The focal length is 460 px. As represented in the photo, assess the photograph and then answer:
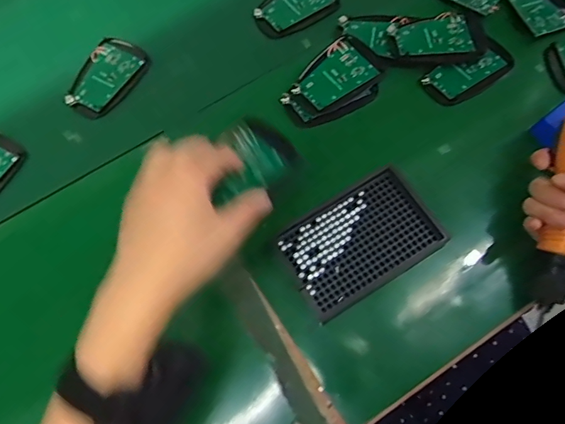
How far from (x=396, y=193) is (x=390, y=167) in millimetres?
25

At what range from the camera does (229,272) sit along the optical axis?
16.73 inches

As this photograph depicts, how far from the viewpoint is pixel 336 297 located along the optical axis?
40.0 cm

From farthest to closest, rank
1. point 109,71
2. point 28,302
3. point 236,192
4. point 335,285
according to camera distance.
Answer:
1. point 28,302
2. point 109,71
3. point 335,285
4. point 236,192

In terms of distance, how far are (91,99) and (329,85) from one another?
0.848ft

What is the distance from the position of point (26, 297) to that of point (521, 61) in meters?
0.696

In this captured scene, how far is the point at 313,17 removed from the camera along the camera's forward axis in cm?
51.8

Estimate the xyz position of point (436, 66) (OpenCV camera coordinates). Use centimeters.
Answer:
(16.4, -15.4, 48.6)

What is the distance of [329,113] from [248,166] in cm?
15.5

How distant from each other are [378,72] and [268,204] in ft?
0.752

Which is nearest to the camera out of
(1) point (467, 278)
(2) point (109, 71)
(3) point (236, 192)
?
(3) point (236, 192)

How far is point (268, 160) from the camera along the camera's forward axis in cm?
35.5

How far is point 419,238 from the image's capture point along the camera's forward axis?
41.7cm

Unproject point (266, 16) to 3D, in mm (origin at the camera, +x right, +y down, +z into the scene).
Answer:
(-19, -224, 527)

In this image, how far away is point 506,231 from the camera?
426mm

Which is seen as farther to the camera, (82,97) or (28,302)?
(28,302)

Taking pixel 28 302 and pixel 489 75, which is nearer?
pixel 489 75

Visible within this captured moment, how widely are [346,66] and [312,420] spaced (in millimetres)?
344

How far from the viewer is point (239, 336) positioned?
0.454 m

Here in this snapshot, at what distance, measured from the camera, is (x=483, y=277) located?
1.471 feet

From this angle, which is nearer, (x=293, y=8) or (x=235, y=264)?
(x=235, y=264)

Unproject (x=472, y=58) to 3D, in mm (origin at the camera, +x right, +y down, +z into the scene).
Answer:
(202, -163, 484)

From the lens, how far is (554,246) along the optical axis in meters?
0.373
